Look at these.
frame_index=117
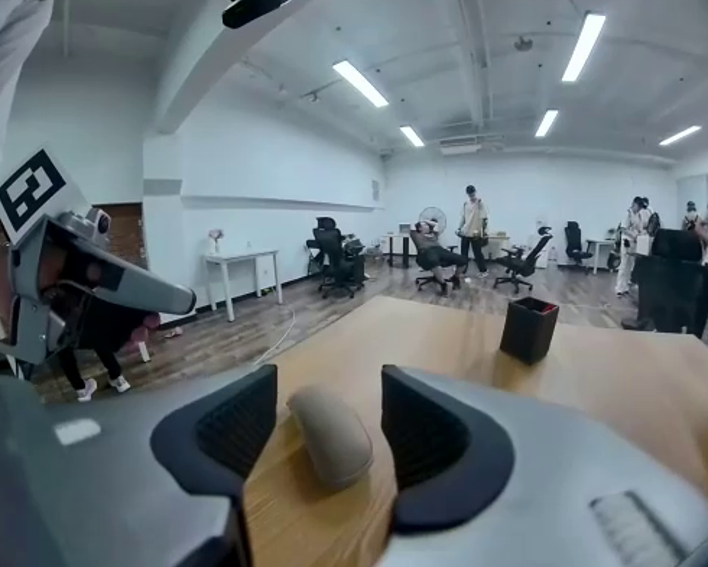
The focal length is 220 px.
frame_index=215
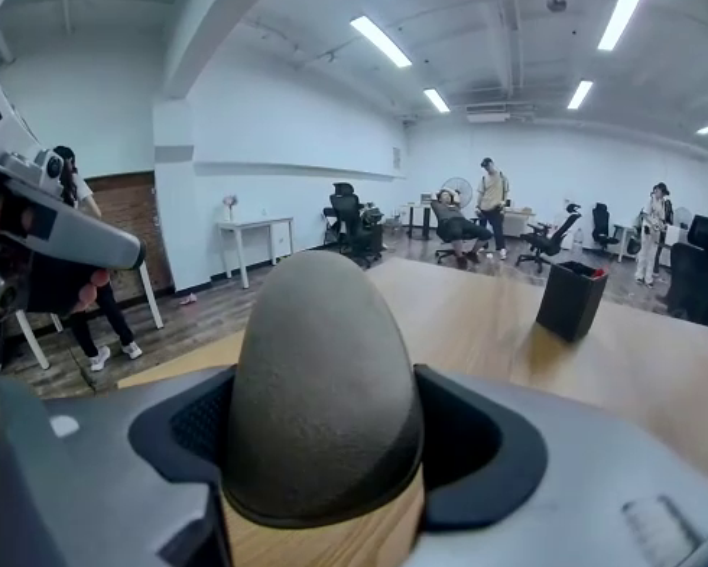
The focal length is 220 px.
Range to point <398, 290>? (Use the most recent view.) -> about 0.55 metres
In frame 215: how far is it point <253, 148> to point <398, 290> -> about 3.04 metres
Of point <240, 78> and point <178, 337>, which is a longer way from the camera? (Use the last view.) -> point <240, 78>
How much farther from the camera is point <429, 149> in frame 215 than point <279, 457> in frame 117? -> 5.25 metres
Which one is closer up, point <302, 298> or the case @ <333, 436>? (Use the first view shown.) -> the case @ <333, 436>
